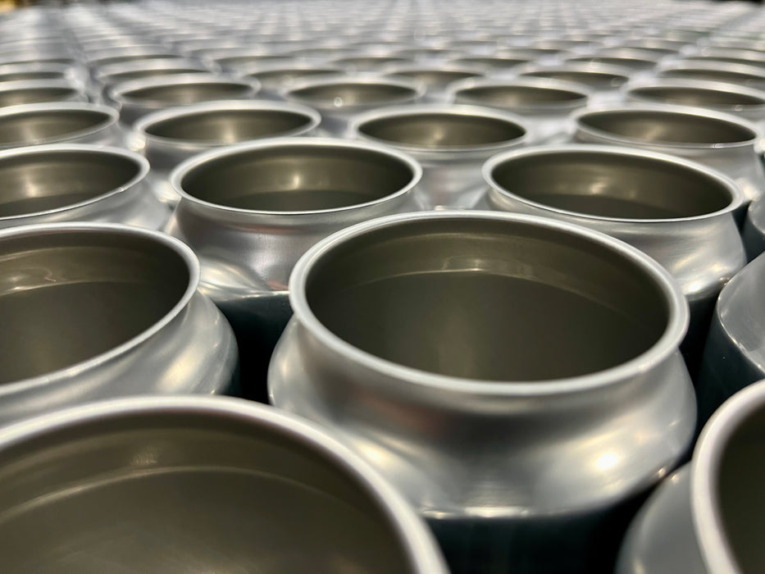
[request] Can you estimate how long the circular opening at pixel <487, 298> is? Report lengths in cm. No need to be exact. Digits only.
[reply] 5
[request] How far away from the viewer does the circular opening at pixel <487, 298> sit? Report lengths in cm. No need to be exact. Digits only.
[reply] 13
